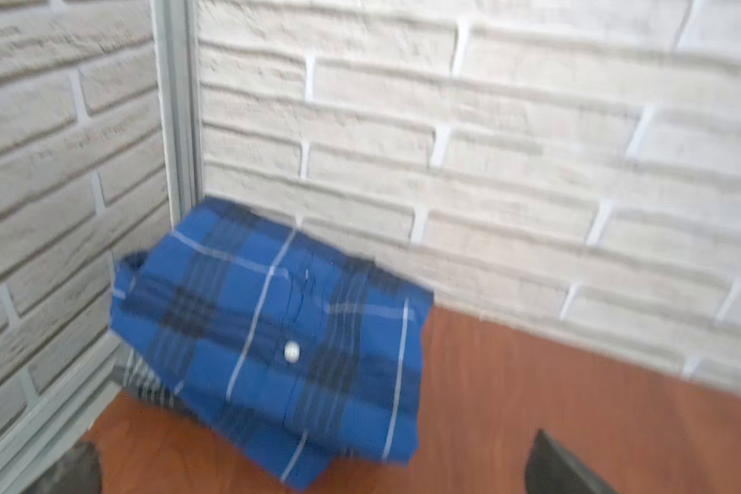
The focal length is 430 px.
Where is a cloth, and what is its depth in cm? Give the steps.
Pixel: (238, 287)
Edge pixels: (119, 264), (416, 417)
Apparent span = √((416 - 119)² + (417 - 264)²) = 334 px
Real span ≈ 25.4 cm
Distance = focal length · real span / apparent span = 430 · 25.4 / 334 = 32.7 cm
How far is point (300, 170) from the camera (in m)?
0.52
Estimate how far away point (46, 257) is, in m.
0.38
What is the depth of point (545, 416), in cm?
40.7
